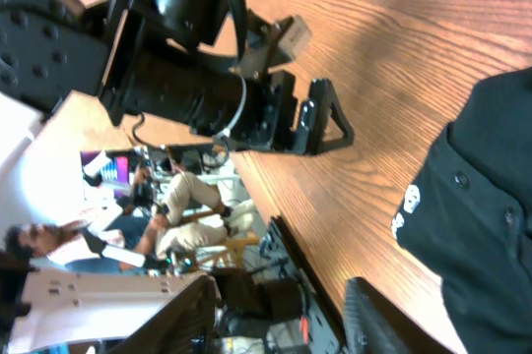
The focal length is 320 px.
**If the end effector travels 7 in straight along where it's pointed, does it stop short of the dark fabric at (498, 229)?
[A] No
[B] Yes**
A

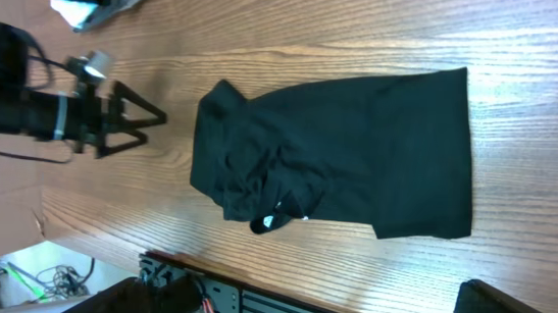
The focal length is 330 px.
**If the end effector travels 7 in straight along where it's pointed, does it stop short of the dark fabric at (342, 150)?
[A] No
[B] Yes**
B

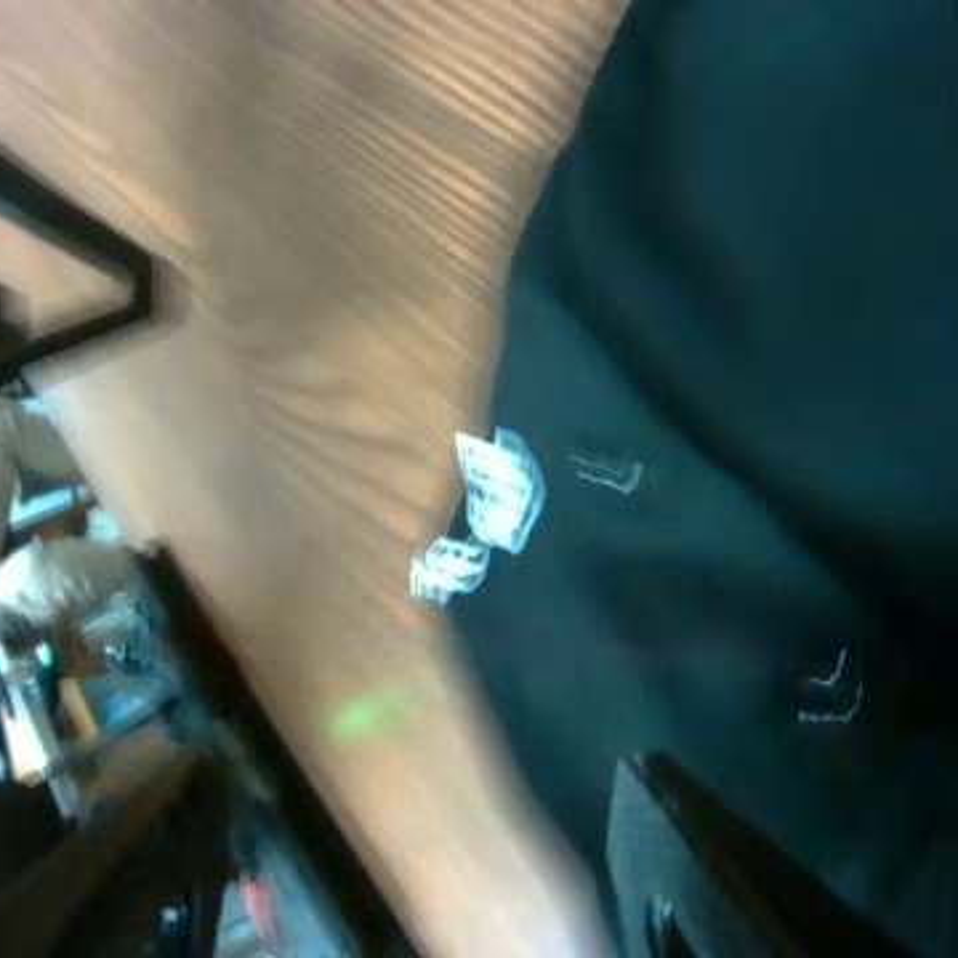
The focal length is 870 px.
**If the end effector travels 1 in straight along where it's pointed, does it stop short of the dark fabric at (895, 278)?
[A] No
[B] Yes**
B

